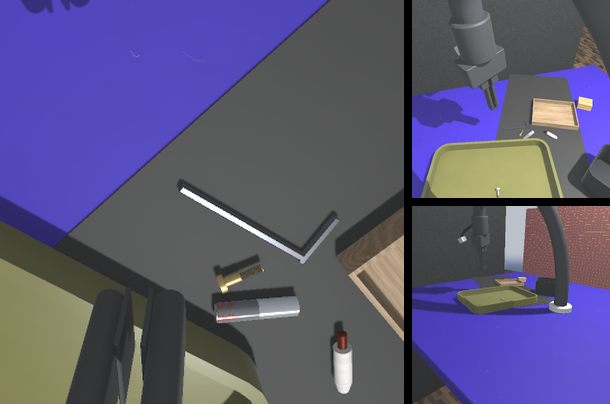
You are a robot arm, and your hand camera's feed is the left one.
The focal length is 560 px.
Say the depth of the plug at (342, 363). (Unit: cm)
Around 31 centimeters.

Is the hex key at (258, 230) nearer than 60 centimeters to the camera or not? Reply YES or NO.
YES

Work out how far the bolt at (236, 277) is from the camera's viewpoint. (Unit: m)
Depth: 0.28 meters.

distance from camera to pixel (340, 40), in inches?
10 inches or so.

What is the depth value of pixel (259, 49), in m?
0.24 meters from the camera.

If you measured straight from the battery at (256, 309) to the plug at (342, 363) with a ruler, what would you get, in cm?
Straight line: 7 centimeters.

